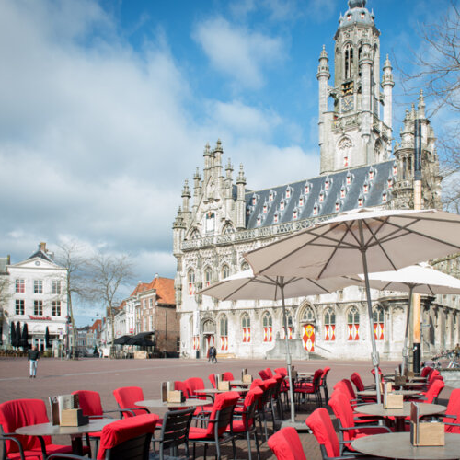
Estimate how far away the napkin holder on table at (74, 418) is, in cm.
530.5
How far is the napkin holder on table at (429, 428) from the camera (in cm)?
406.6
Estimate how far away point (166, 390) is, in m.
7.086
